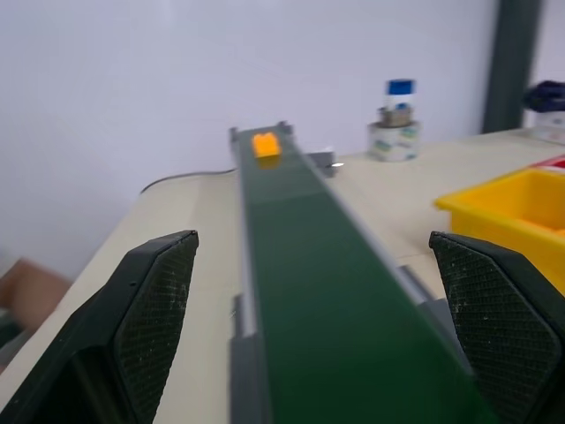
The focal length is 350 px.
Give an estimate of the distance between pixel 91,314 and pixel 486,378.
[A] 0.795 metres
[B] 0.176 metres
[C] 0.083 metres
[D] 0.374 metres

C

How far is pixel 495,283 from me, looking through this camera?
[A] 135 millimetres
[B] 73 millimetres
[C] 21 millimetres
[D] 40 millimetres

B

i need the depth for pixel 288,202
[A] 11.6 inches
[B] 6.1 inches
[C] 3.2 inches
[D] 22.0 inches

A

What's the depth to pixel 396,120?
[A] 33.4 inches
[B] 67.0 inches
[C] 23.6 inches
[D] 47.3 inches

C

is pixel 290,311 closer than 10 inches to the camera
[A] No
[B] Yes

B

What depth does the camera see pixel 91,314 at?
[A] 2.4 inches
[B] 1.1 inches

A

